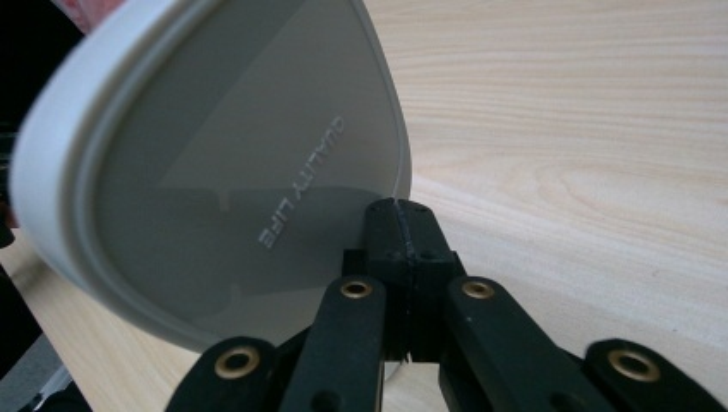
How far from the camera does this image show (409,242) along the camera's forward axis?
0.087m

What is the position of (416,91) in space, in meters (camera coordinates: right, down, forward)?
(0.043, -0.093, 0.305)

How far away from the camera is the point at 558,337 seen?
167 mm

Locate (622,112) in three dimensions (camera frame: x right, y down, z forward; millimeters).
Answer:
(153, -55, 218)

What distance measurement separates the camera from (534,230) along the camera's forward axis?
19.9 cm

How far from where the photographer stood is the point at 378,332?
60mm

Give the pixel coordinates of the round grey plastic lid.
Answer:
[213,172]

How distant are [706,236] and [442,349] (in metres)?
0.163

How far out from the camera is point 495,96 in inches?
10.48

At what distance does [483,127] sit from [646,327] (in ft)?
0.486

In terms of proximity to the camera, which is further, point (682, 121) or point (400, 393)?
point (682, 121)

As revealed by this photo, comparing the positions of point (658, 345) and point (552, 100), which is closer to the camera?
point (658, 345)

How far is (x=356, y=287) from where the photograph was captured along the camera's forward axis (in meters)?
0.075

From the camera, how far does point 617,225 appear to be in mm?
184

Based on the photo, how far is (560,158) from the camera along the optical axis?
217 millimetres

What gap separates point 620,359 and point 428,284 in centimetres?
3.5

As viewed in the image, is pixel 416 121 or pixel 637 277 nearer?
pixel 637 277

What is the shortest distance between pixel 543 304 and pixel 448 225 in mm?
67
